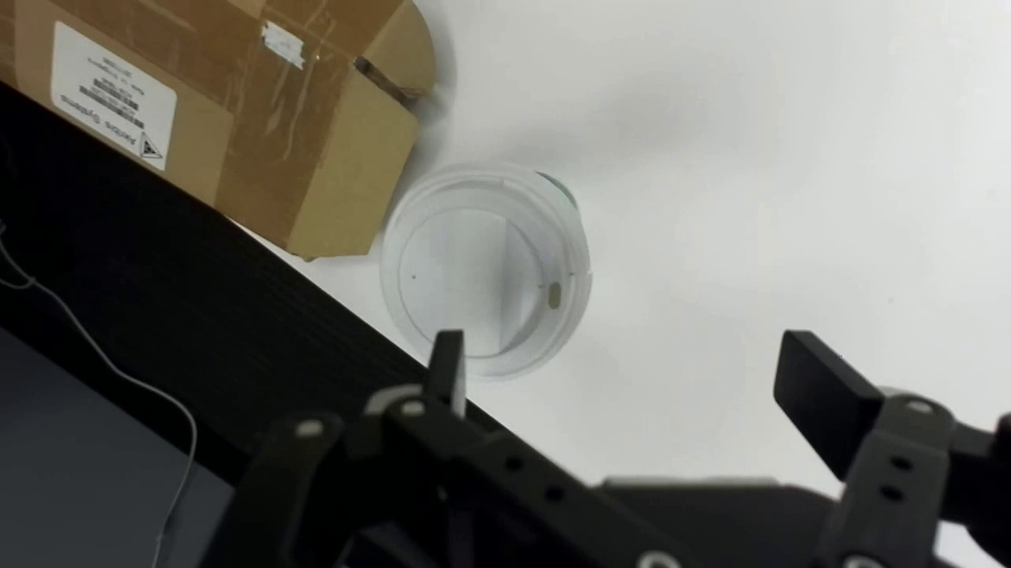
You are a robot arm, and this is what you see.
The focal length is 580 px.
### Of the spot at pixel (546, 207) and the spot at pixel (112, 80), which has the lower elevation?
The spot at pixel (112, 80).

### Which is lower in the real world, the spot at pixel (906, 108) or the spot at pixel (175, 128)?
The spot at pixel (906, 108).

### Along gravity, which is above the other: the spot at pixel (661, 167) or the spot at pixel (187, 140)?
The spot at pixel (187, 140).

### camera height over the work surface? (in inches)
Approx. 12.9 inches.

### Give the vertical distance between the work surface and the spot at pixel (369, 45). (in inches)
Approx. 2.1 inches.

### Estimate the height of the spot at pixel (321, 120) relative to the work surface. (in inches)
Approx. 2.1 inches.

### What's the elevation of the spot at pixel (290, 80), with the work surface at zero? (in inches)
Approx. 2.1 inches.

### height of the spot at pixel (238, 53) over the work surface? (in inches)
Approx. 2.1 inches.

